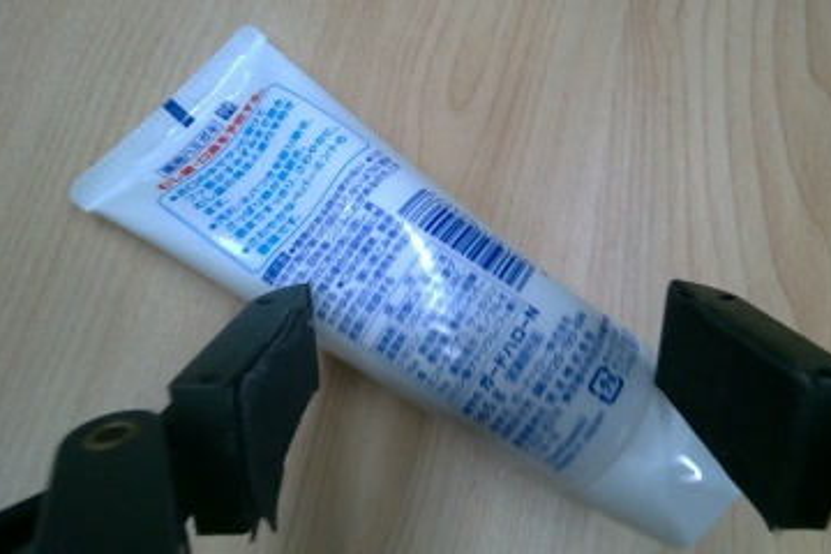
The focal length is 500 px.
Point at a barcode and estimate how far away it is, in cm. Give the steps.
Pixel: (425, 211)
Edge pixels: (408, 199), (527, 275)
Size in the image = √((527 − 408)² + (275 − 199)²) = 141 px
Actual size ≈ 3.2 cm
Distance from the camera = focal length × actual size ÷ size in the image = 500 × 3.2 ÷ 141 = 11.3 cm
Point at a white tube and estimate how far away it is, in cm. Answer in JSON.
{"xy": [252, 181], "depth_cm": 11.5}
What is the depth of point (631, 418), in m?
0.10
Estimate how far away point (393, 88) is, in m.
0.14
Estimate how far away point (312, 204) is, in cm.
11.3
